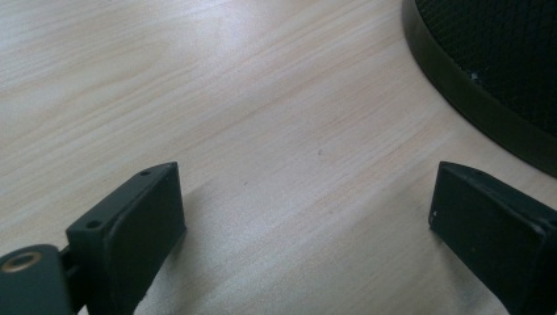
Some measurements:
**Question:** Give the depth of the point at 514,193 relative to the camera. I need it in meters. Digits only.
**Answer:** 0.070

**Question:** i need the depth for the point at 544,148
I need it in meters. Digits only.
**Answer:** 0.116

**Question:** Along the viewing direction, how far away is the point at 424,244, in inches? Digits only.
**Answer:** 4.3

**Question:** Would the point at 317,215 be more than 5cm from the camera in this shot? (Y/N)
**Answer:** Y.

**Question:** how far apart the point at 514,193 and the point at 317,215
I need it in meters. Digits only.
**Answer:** 0.062

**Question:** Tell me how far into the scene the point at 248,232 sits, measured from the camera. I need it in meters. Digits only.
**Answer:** 0.108

